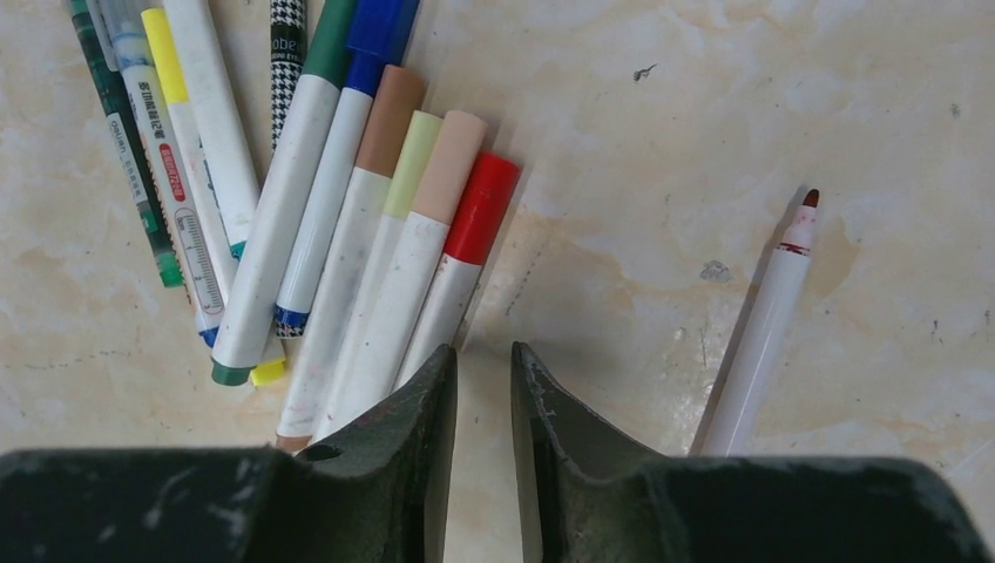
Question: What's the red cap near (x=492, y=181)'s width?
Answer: 0.013 m

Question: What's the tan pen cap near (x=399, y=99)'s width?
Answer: 0.011 m

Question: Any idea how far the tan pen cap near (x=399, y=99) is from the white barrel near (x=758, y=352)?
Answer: 0.122 m

